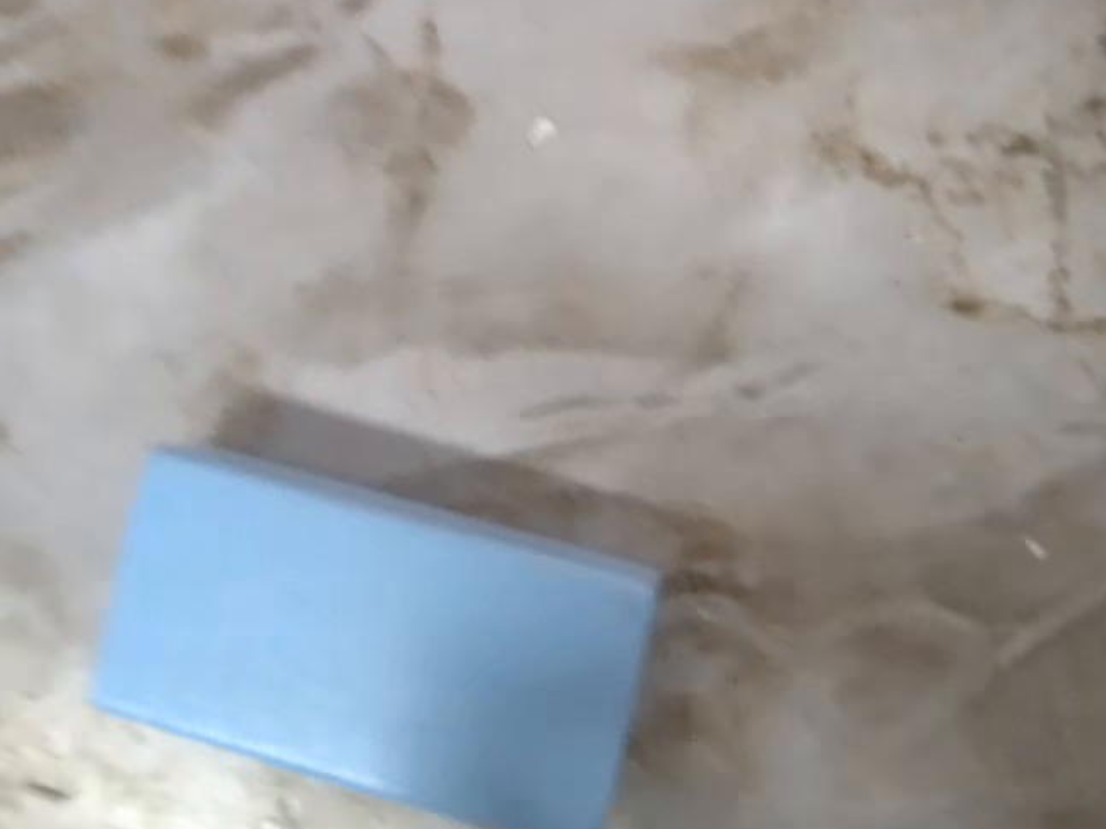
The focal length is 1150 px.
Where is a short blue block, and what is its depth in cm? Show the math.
Position in the image: (411, 652)
Opposite edges: (115, 575), (633, 716)
Span in the image = sqrt((633 - 115)^2 + (716 - 575)^2) = 537 px
Physical span ≈ 6.0 cm
Distance from the camera = focal length * physical span / span in the image = 1150 * 6.0 / 537 = 12.8 cm
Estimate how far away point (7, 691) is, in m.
0.15
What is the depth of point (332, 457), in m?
0.14
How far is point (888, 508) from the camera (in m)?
0.14
